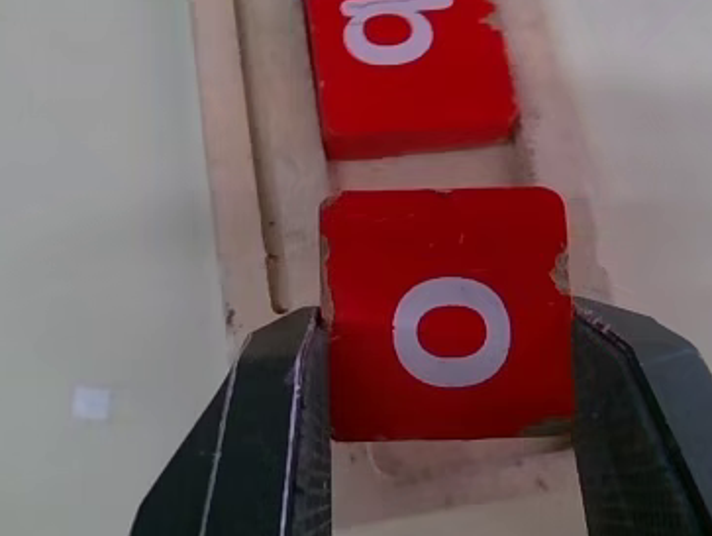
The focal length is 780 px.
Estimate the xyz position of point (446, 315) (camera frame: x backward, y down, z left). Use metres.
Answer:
(-0.093, 0.006, -0.011)

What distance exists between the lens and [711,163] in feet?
0.412

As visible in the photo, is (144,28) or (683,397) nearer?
(683,397)

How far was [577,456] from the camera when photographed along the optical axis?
9.4 cm

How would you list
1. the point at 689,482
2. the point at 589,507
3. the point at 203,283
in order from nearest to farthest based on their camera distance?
the point at 689,482, the point at 589,507, the point at 203,283

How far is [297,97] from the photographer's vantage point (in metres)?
0.119

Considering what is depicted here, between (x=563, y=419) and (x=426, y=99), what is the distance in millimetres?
52

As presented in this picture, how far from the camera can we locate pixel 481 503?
4.12 inches

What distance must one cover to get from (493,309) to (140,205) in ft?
0.179

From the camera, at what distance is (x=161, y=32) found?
123mm

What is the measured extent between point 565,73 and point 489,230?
0.153 feet

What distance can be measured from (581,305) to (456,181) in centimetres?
3.0

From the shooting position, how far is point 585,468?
0.090 metres

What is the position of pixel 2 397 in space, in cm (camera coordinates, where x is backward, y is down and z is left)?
(-10.6, 1.8, 4.8)

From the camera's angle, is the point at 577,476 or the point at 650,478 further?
the point at 577,476

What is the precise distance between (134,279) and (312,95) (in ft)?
0.127

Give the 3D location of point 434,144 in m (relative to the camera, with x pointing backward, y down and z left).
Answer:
(-0.117, -0.019, -0.012)

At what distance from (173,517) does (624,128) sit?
3.83 inches

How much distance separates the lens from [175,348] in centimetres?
10.9

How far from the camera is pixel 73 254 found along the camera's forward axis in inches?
4.40

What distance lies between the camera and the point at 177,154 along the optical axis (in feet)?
0.384

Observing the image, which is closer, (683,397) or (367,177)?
(683,397)

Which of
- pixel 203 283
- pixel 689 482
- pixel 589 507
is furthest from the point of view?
pixel 203 283
